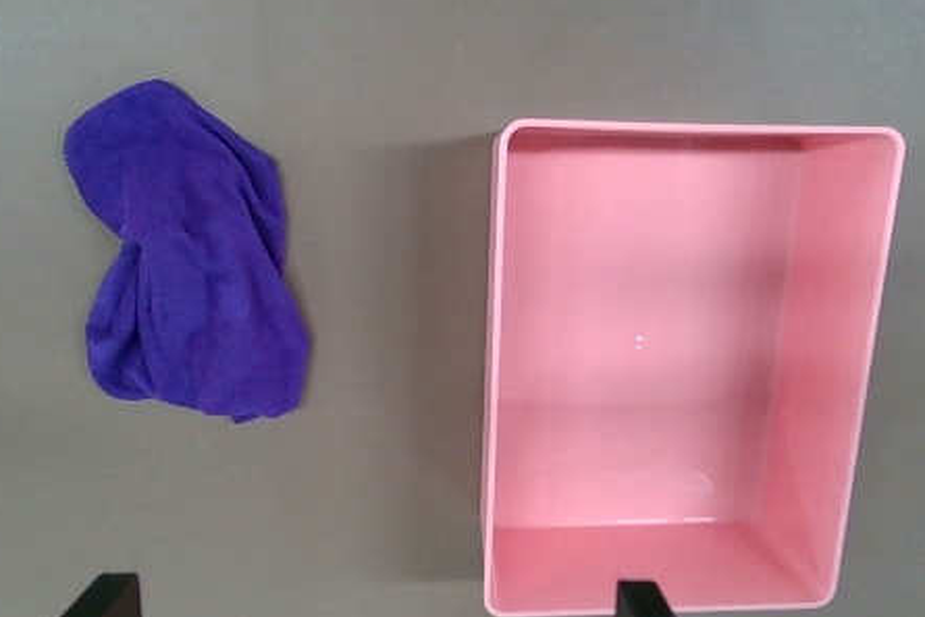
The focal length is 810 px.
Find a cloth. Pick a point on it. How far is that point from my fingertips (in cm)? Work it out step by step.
Where the fingertips would meet: at (386, 595), depth: about 16.4 cm
Cloth: at (196, 325), depth: about 54.7 cm
Forward = object depth - fingertip depth = 54.7 - 16.4 = 38.3 cm
Right of the fingertips: about -15.5 cm
Down from the fingertips: about -4.4 cm
Straight-line distance = sqrt(forward^2 + right^2 + down^2) = sqrt(38.3^2 + (-15.5)^2 + (-4.4)^2) = 41.6 cm
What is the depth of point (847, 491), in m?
0.52
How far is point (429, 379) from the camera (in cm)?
58.8
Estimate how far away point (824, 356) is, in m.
0.54
